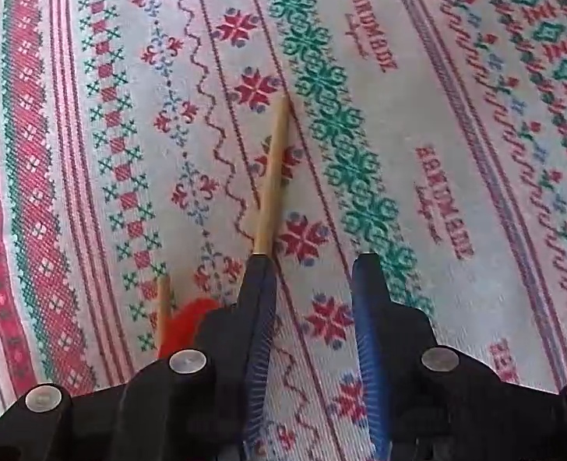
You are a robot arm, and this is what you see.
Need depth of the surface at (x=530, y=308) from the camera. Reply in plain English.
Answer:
The camera sees the surface at (x=530, y=308) at a depth of 0.144 meters.
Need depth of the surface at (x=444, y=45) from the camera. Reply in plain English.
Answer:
The camera sees the surface at (x=444, y=45) at a depth of 0.161 meters.
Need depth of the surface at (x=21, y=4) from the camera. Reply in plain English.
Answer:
The camera sees the surface at (x=21, y=4) at a depth of 0.195 meters.
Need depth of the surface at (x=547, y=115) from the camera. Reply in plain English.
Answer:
The camera sees the surface at (x=547, y=115) at a depth of 0.151 meters.
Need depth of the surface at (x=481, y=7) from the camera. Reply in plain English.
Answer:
The camera sees the surface at (x=481, y=7) at a depth of 0.160 meters.
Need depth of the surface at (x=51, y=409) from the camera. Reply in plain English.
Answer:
The camera sees the surface at (x=51, y=409) at a depth of 0.071 meters.
